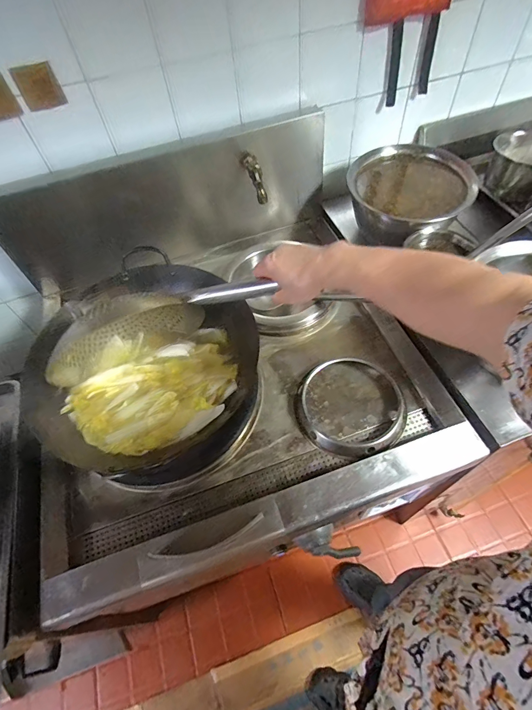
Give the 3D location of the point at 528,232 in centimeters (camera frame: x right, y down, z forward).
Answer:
(64.9, -30.3, 91.0)

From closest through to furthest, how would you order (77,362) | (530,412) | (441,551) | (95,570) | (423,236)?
(530,412)
(95,570)
(77,362)
(423,236)
(441,551)

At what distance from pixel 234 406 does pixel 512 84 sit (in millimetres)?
1181

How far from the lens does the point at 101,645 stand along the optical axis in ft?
3.792

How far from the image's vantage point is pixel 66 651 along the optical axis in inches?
44.77

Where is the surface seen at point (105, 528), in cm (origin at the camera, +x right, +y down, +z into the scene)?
(-28.8, 31.2, 66.2)

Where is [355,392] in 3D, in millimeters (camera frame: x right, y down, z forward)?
(190, 81, 784)

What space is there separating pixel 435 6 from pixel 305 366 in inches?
32.39

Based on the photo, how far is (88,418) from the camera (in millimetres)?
685

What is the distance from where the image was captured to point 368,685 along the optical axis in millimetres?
342

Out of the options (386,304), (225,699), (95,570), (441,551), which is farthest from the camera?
(441,551)

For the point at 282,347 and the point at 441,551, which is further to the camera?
the point at 441,551

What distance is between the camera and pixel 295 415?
759mm

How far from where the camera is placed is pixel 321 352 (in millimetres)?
864

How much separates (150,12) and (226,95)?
0.638 feet

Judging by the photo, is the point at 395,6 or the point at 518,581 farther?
the point at 395,6

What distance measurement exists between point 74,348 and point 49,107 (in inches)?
19.33

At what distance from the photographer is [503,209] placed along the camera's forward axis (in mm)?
964

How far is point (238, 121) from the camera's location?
34.06 inches

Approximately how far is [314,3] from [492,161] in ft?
1.918

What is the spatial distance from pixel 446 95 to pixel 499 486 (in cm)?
127.3

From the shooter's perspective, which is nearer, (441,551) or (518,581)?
(518,581)

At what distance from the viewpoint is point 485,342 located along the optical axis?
379 mm
